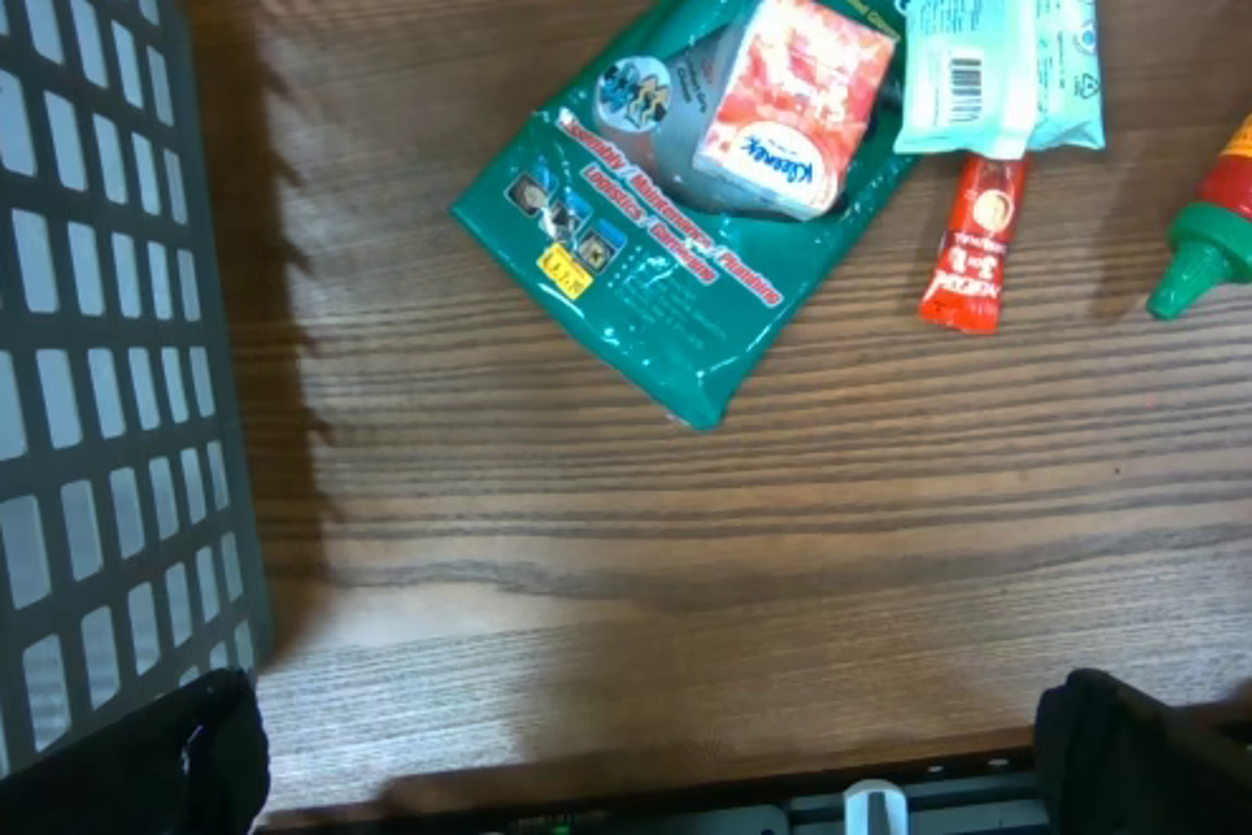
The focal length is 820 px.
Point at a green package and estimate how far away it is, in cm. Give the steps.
Position in the image: (674, 203)
Edges: (605, 49), (854, 240)
Size in the image = √((854 - 605)² + (240 - 49)²) = 314 px
Actual size ≈ 12.6 cm
Distance = focal length · actual size / size in the image = 820 · 12.6 / 314 = 32.9 cm
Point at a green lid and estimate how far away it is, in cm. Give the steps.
Position in the image: (1225, 251)
Edges: (1181, 211), (1215, 284)
Size in the image = √((1215 - 1181)² + (284 - 211)²) = 81 px
Actual size ≈ 3.2 cm
Distance = focal length · actual size / size in the image = 820 · 3.2 / 81 = 32.4 cm
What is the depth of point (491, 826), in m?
0.371
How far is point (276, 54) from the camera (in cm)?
34.5
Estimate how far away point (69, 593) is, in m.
0.212
